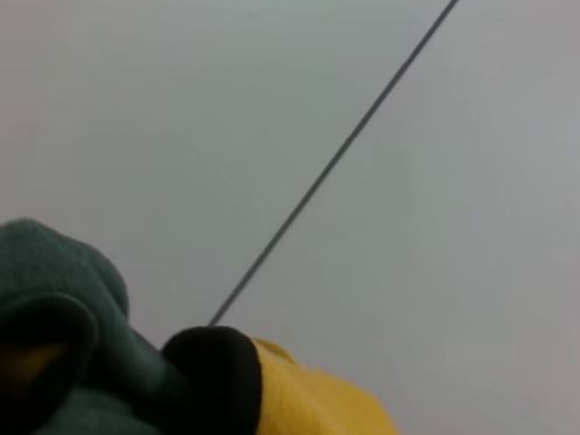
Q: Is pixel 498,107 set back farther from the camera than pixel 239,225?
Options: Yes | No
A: Yes
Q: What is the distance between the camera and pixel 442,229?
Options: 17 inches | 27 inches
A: 17 inches
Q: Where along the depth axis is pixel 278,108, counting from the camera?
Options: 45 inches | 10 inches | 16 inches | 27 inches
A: 16 inches
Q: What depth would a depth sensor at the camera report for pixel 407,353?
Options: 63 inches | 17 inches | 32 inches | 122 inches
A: 17 inches
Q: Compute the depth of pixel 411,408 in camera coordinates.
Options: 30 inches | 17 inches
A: 17 inches
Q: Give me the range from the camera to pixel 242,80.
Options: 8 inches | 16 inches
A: 16 inches
